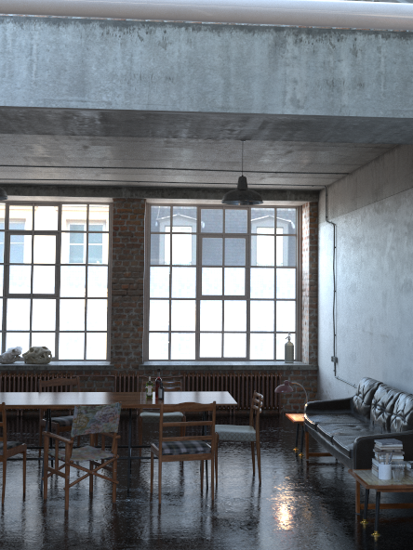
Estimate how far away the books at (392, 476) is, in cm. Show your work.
Edges: (371, 473), (405, 476)
True size ~ 30.7 cm
Apparent size = sqrt((405 - 371)**2 + (476 - 473)**2) = 34 px
Focal length ~ 820 px
Distance = focal length * true size / apparent size = 820 * 30.7 / 34 = 740.4 cm
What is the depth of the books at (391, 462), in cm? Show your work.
Edges: (371, 462), (404, 461)
True size ~ 29.5 cm
Apparent size = sqrt((404 - 371)**2 + (462 - 461)**2) = 33 px
Distance = focal length * true size / apparent size = 820 * 29.5 / 33 = 733.0 cm
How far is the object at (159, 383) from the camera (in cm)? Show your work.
Edges: (159, 370), (159, 399)
True size ~ 33.7 cm
Apparent size = 399 - 370 = 29 px
Distance = focal length * true size / apparent size = 820 * 33.7 / 29 = 952.9 cm
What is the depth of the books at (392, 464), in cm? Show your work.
Edges: (371, 463), (406, 463)
True size ~ 31.1 cm
Apparent size = 406 - 371 = 35 px
Distance = focal length * true size / apparent size = 820 * 31.1 / 35 = 728.6 cm
